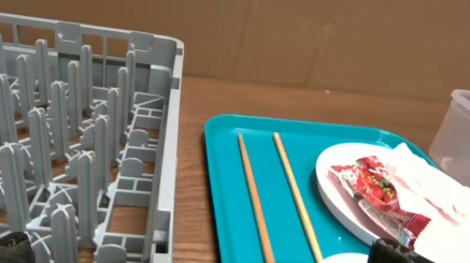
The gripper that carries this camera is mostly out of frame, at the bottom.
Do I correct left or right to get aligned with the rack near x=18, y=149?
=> left
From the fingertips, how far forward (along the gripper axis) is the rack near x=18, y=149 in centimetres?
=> 13.4
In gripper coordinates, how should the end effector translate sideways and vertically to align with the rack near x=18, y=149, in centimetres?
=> left 12.3, down 4.4
